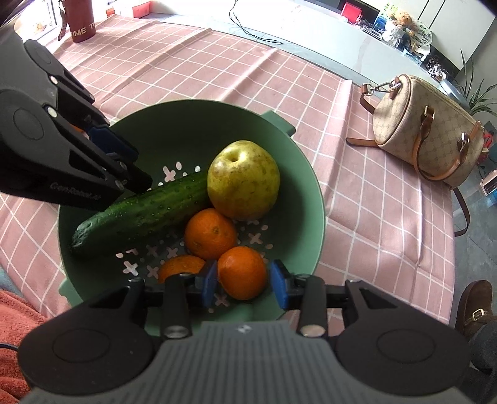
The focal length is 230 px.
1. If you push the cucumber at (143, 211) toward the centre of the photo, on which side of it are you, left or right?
Left.
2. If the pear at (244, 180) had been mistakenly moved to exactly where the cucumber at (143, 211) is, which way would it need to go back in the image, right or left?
Right.
